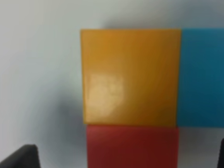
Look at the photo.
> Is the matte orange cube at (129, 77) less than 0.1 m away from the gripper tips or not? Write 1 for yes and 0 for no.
1
